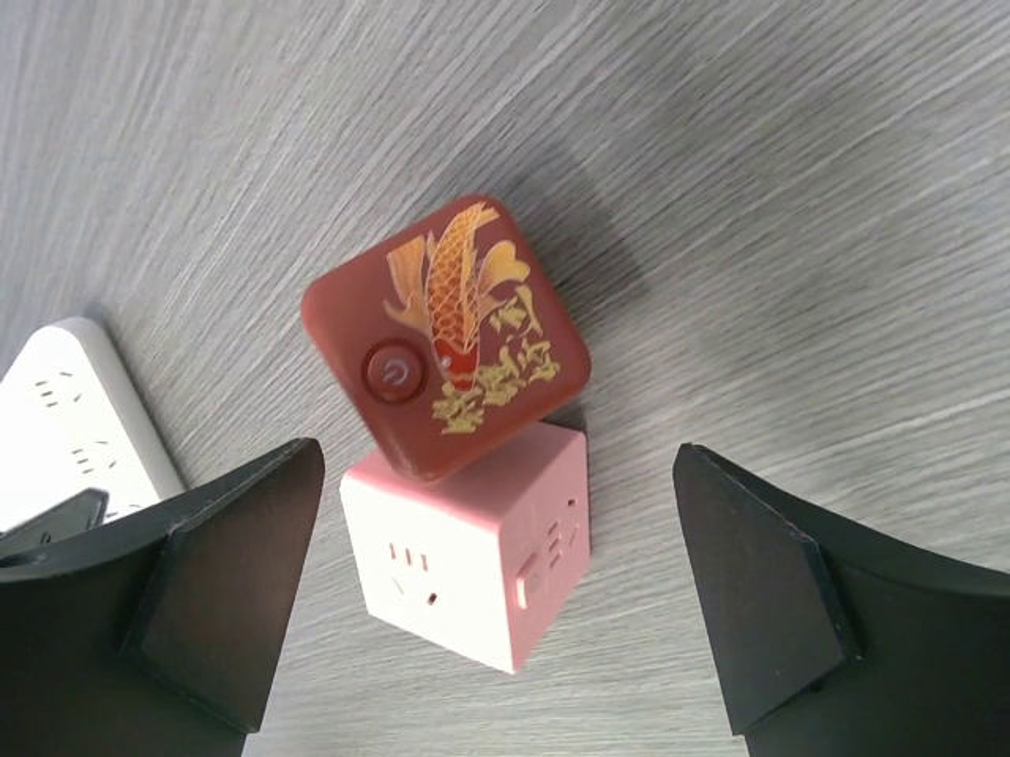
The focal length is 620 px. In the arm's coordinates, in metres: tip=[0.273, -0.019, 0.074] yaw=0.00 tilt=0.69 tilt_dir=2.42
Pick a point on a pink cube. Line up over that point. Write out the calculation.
Pink cube: pixel (471, 559)
Where the gripper would land: (495, 452)
Error right in the picture ≈ -0.010 m
Error up in the picture ≈ -0.040 m
Picture right, in the arm's axes = (cos(yaw), sin(yaw)) = (cos(0.00), sin(0.00)) = (1.000, 0.000)
Picture up, in the arm's axes = (-sin(yaw), cos(yaw)) = (0.000, 1.000)
Move = error right · picture right + error up · picture up = -0.010 · (1.000, 0.000) + (-0.040) · (0.000, 1.000) = (-0.010, -0.040) m
Target = tip + move = (0.273, -0.019) + (-0.010, -0.040) = (0.263, -0.059) m
Distance to move = √((-0.010)² + (-0.040)²) = 0.041 m
Lined up before moving (within 0.02 m)? 0.041 ≥ 0.02, so no
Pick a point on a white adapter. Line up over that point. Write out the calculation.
White adapter: pixel (79, 432)
Where the gripper would land: (495, 452)
Error right in the picture ≈ -0.285 m
Error up in the picture ≈ -0.093 m (measured in the arm's xy plane; from this camera angle, the point appears above the landing spot)
Picture right, in the arm's axes = (cos(yaw), sin(yaw)) = (cos(0.00), sin(0.00)) = (1.000, 0.000)
Picture up, in the arm's axes = (-sin(yaw), cos(yaw)) = (0.000, 1.000)
Move = error right · picture right + error up · picture up = -0.285 · (1.000, 0.000) + (-0.093) · (0.000, 1.000) = (-0.285, -0.093) m
Target = tip + move = (0.273, -0.019) + (-0.285, -0.093) = (-0.012, -0.112) m
Distance to move = √((-0.285)² + (-0.093)²) = 0.300 m
Lined up before moving (within 0.02 m)? 0.300 ≥ 0.02, so no
